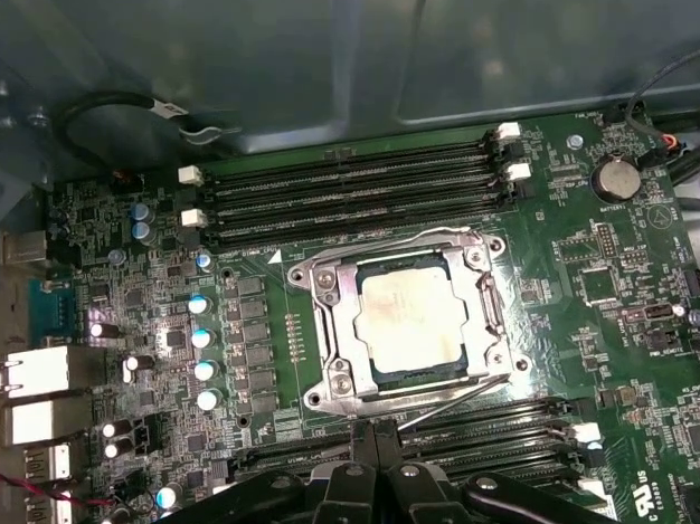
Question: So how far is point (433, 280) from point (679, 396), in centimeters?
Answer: My estimate is 12.5 cm.

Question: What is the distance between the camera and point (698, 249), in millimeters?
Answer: Depth: 230 mm.

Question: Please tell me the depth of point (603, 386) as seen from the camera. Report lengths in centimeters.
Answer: Its depth is about 20.1 cm.

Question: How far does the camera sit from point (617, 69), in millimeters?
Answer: Roughly 199 mm from the viewpoint.

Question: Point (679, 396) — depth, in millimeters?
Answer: Looks like 201 mm.

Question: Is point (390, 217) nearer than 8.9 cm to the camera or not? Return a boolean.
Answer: False

